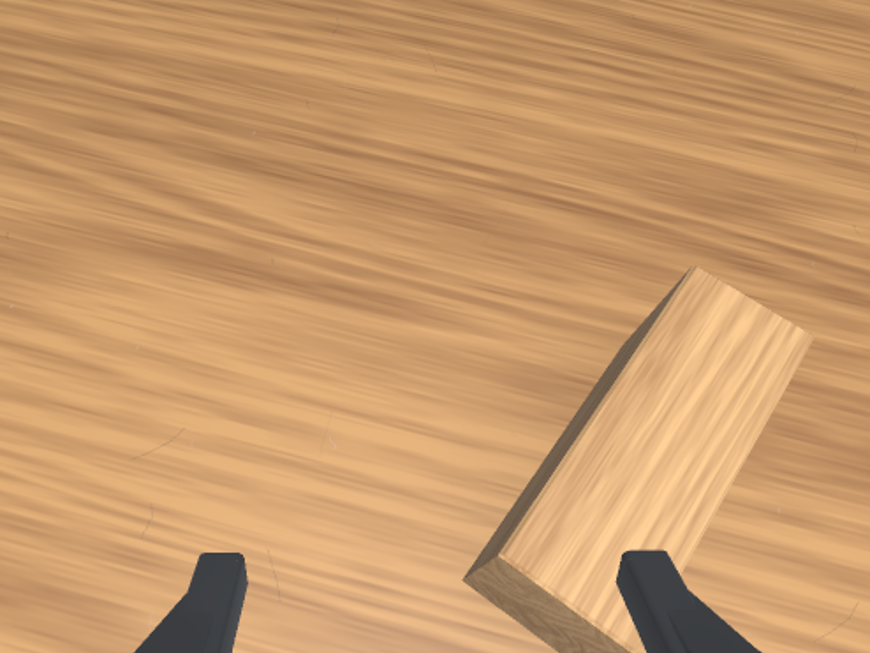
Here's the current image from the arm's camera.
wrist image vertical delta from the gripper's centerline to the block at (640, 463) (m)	up 0.004
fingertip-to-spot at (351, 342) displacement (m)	left 0.019, up 0.003, forward 0.103
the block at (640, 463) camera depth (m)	0.155
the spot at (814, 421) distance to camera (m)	0.215
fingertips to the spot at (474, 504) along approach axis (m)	0.063
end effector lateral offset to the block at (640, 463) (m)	right 0.051
